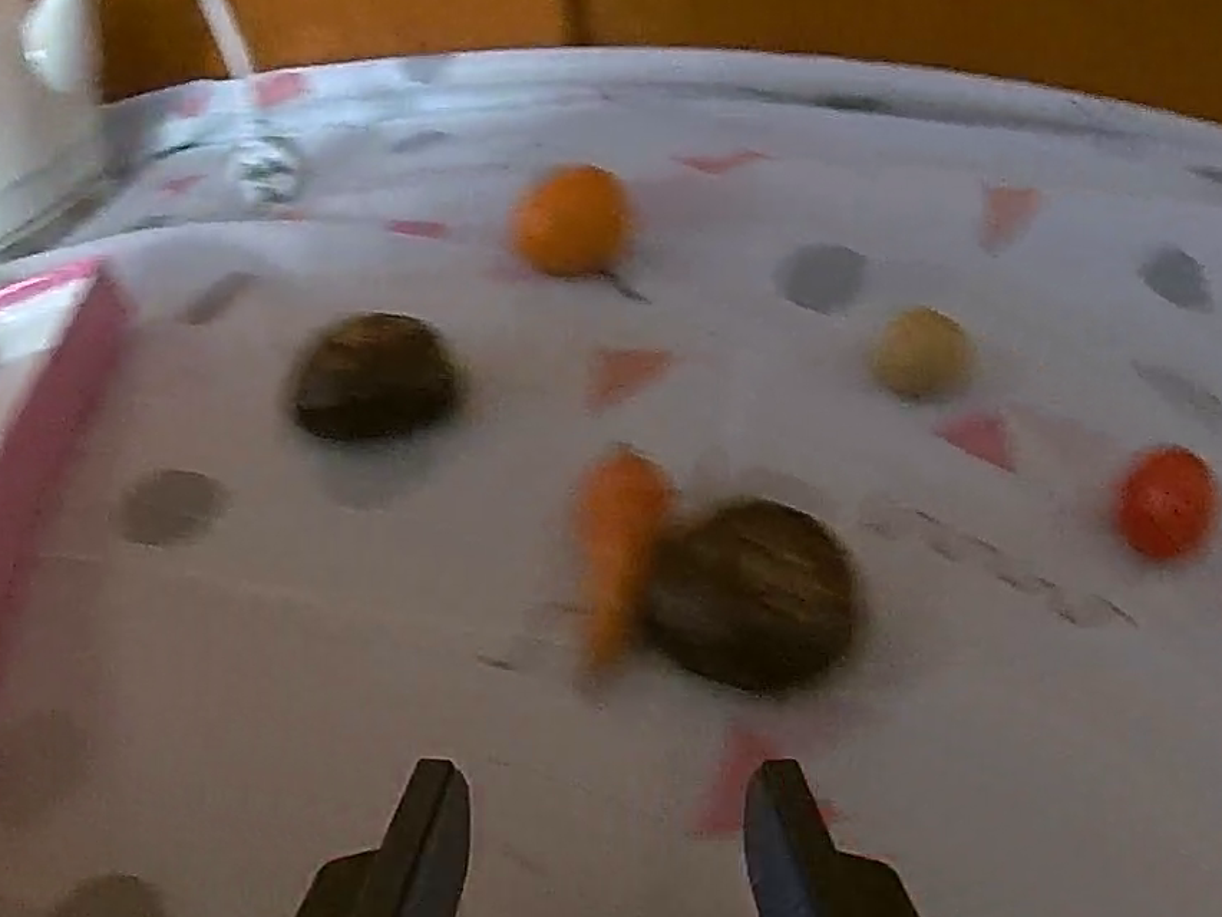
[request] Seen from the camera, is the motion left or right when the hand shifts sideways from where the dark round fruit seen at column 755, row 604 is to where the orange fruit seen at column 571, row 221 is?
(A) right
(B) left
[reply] B
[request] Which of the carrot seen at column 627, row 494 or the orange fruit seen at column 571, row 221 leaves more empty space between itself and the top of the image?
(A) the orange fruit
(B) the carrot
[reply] B
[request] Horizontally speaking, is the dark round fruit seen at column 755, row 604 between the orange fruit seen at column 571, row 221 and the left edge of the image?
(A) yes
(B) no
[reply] B
